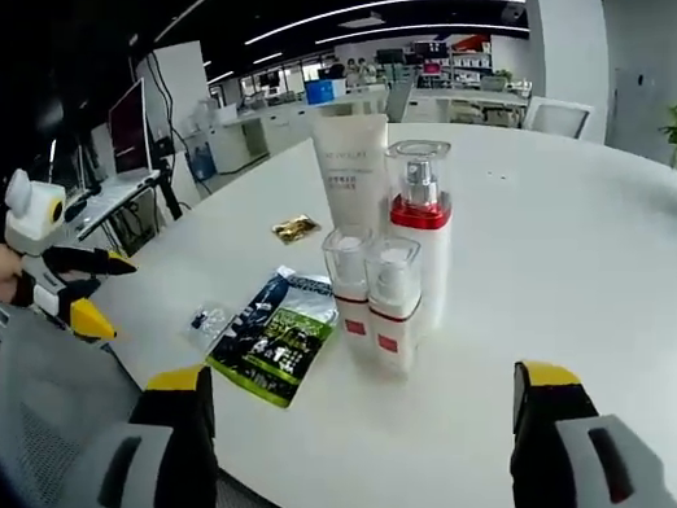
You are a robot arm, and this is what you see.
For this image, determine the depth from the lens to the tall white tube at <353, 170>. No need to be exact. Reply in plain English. The tall white tube at <353, 170> has a depth from the camera of 180 mm.
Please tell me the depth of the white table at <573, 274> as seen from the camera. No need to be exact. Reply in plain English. The range from the camera to the white table at <573, 274> is 234 mm.
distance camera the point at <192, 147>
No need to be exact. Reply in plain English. The distance between the lens and the point at <192, 147> is 3430 mm.
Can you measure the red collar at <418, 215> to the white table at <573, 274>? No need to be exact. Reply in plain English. Between the red collar at <418, 215> and the white table at <573, 274>, the distance is 243 mm.
